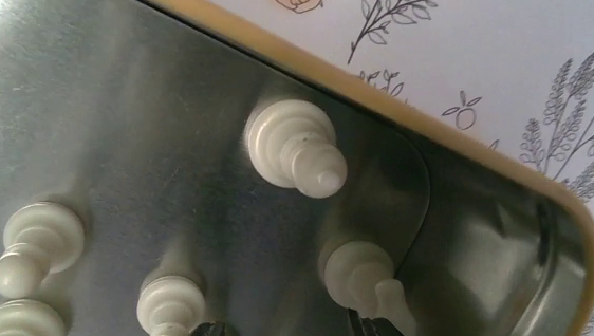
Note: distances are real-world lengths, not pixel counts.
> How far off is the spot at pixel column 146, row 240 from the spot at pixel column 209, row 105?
3.5 cm
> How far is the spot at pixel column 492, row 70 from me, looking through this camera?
11.9 cm
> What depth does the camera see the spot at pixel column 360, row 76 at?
11.2 cm
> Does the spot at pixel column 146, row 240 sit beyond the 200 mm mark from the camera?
no
